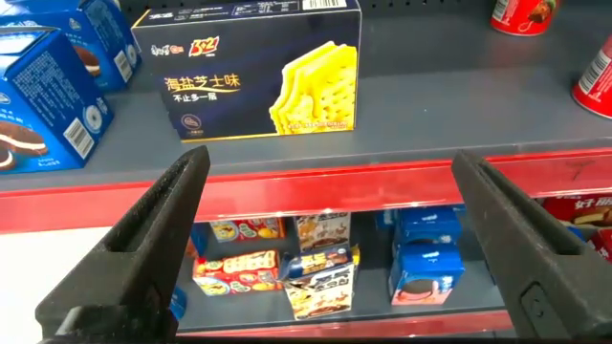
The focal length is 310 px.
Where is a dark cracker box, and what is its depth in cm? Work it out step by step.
Pixel: (254, 71)
Opposite edges: (153, 75), (357, 62)
Size in pixels = √((357 − 153)² + (75 − 62)²) = 204 px
Real size ≈ 15.9 cm
Distance from the camera = focal length × real size / size in pixels = 310 × 15.9 / 204 = 24.2 cm
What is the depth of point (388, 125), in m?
0.290
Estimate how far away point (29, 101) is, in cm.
22.6
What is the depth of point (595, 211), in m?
0.603
